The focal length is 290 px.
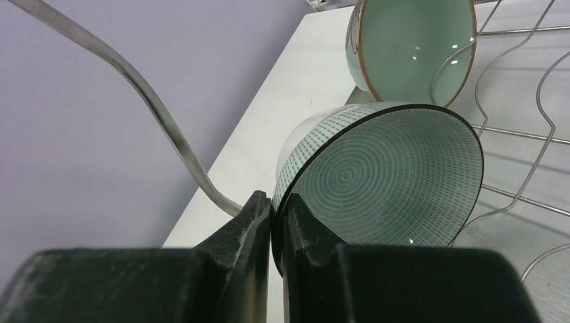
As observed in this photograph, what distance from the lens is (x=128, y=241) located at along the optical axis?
61.9 cm

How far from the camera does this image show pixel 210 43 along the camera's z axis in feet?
1.884

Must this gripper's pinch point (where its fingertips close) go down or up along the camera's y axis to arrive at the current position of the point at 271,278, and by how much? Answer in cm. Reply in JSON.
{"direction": "down", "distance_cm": 12.3}

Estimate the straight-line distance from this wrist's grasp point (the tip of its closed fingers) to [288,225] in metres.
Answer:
0.049

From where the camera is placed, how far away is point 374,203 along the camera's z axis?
0.182m

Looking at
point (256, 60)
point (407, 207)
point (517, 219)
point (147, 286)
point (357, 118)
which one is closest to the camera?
point (147, 286)

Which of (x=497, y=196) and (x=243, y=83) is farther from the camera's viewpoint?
(x=243, y=83)

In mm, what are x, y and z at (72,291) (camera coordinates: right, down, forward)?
(-22, 14, 30)

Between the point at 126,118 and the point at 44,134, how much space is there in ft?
0.423

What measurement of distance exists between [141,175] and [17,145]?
198mm

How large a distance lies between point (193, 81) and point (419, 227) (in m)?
0.524

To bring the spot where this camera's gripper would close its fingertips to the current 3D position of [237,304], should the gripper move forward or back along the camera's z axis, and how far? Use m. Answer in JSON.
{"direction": "back", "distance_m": 0.095}

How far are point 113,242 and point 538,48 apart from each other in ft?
2.380

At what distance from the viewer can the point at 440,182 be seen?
0.539ft

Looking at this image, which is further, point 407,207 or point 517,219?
point 517,219

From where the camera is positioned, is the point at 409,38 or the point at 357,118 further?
the point at 409,38

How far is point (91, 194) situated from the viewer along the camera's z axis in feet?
1.820

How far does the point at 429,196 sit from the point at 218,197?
15.1 cm

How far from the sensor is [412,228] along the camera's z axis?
6.91 inches

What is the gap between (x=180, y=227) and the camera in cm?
58.9

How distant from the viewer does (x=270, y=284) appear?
0.346 m

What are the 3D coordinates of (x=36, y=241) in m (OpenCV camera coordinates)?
(-0.457, 0.148, 0.534)

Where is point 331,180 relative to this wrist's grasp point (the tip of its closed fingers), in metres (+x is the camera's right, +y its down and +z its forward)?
(0.031, -0.007, 0.020)

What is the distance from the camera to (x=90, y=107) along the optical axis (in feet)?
1.670

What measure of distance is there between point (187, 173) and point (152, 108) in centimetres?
46.4

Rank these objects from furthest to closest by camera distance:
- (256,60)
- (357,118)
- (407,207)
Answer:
(256,60), (407,207), (357,118)

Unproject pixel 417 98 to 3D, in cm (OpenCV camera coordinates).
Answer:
(11.3, -5.3, 24.4)
